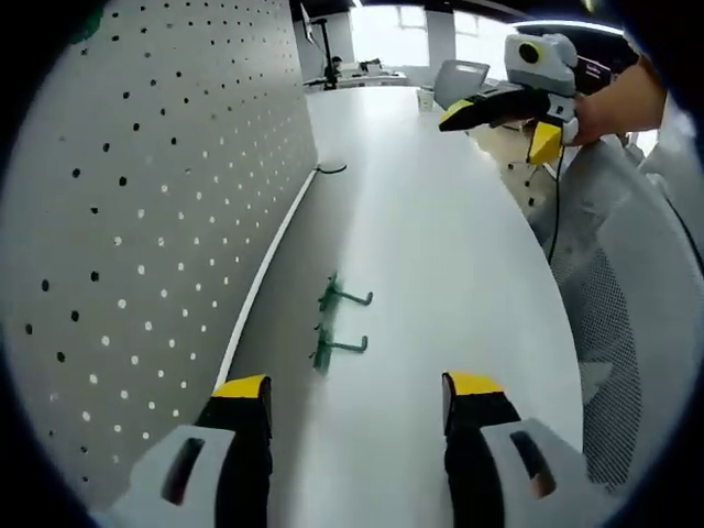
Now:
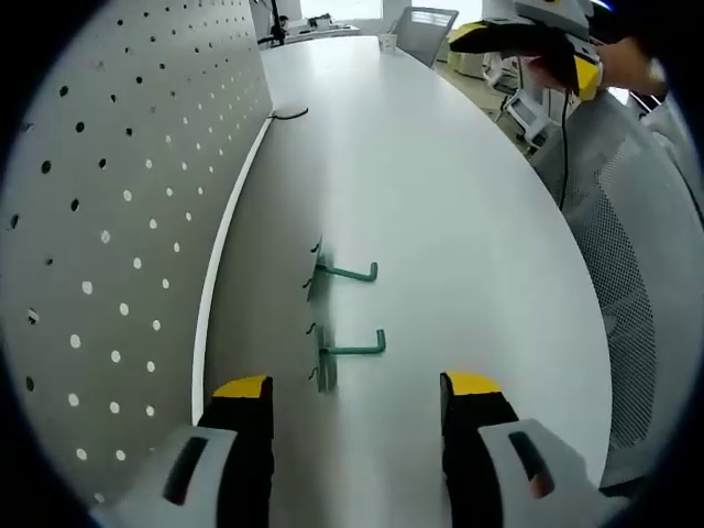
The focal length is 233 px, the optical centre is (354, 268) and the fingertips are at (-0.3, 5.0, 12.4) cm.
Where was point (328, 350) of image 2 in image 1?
[326, 343]
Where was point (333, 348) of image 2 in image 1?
[331, 342]
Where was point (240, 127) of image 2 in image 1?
[284, 173]
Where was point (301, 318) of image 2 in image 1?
[313, 321]
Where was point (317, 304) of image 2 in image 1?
[326, 314]
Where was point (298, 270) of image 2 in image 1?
[316, 289]
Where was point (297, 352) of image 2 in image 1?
[304, 341]
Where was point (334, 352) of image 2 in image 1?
[331, 345]
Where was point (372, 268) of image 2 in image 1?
[368, 296]
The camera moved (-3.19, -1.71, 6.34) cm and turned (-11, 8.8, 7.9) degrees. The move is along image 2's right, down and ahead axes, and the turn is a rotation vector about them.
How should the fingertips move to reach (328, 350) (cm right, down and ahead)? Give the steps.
Match in image 1: (326, 343)
Lens distortion: small
Corrected for the turn = (326, 343) rotated by (11, -8.8, -7.9) degrees = (298, 303)
Shift in y = 303 - 350 = -47 px
Pixels from centre = 303 - 268 = 35 px
Depth = (focal length · move down - pixels from centre · move ahead) / shift = (233 · (-1.71) - 35 · 6.34) / (-47) = (-398.43 - 221.9) / (-47) = -620.33 / (-47) = 13.2 cm
Right of the camera ≈ -1.6 cm
Down from the camera ≈ 4.9 cm
Offset = (right, down, depth) - fingertips = (-1.6, 4.9, 13.2) - (-0.3, 5.0, 12.4) = (-1.3, -0.1, 0.8) cm
Would the fingertips close on that exact spot? maybe
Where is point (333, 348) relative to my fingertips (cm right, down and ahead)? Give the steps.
Match in image 1: (331, 342)
Lens distortion: small
Corrected for the turn = (331, 342) rotated by (11, -8.8, -7.9) degrees = (303, 301)
Shift in y = 301 - 348 = -47 px
Pixels from centre = 301 - 268 = 33 px
Depth = (focal length · move down - pixels from centre · move ahead) / shift = (233 · (-1.71) - 33 · 6.34) / (-47) = (-398.43 - 209.22) / (-47) = -607.65 / (-47) = 12.9 cm
Right of the camera ≈ -1.2 cm
Down from the camera ≈ 4.6 cm
Offset = (right, down, depth) - fingertips = (-1.2, 4.6, 12.9) - (-0.3, 5.0, 12.4) = (-0.9, -0.4, 0.5) cm
Would the fingertips close on that exact spot? yes
